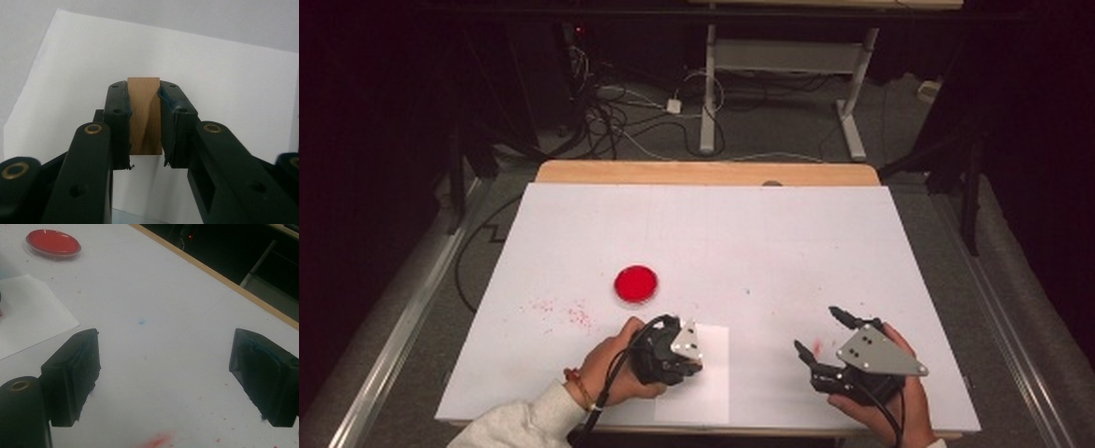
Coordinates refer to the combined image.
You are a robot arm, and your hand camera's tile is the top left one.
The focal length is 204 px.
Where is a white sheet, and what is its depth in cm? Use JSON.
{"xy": [232, 88], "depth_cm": 11.7}
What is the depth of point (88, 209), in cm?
4.6
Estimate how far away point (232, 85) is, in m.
0.117
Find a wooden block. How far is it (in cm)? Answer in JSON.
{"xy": [145, 114], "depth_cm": 10.1}
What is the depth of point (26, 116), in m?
0.125
